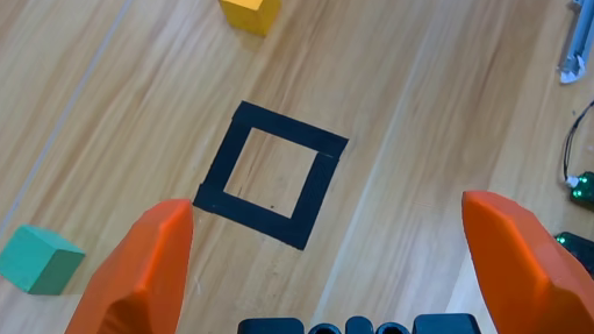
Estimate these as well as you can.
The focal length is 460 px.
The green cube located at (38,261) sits 34.9cm from the camera.
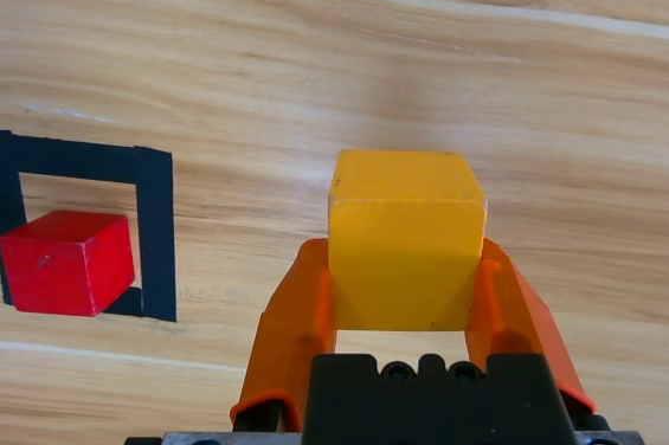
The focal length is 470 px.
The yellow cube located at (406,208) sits 11.7cm from the camera.
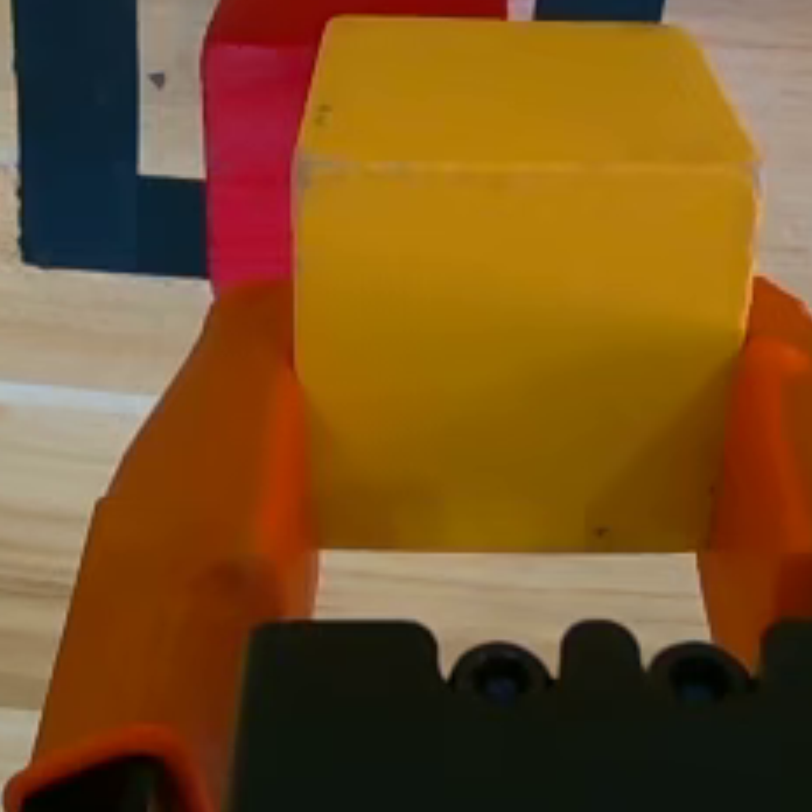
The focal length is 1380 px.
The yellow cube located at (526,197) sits 11.7cm from the camera.
